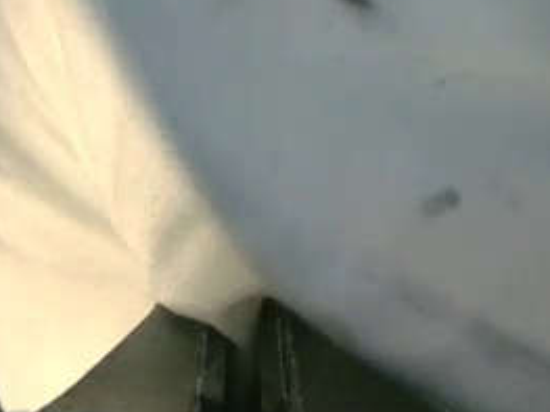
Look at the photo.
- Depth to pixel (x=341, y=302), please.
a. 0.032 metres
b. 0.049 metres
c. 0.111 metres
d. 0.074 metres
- c. 0.111 metres
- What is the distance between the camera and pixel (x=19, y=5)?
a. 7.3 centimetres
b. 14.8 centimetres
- b. 14.8 centimetres
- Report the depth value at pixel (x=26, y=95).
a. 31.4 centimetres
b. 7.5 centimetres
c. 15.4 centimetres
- c. 15.4 centimetres
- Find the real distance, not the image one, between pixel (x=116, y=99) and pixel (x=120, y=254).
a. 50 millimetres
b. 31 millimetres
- b. 31 millimetres
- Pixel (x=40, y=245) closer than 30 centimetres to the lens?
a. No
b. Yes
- b. Yes
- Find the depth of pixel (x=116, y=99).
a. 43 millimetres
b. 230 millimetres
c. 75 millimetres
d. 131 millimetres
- d. 131 millimetres
